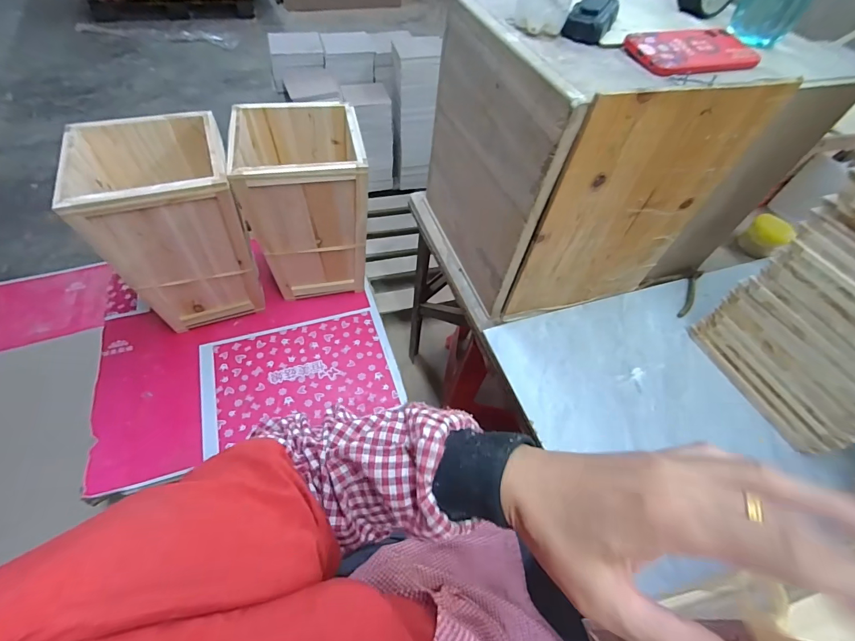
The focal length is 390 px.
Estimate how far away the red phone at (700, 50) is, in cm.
46.9
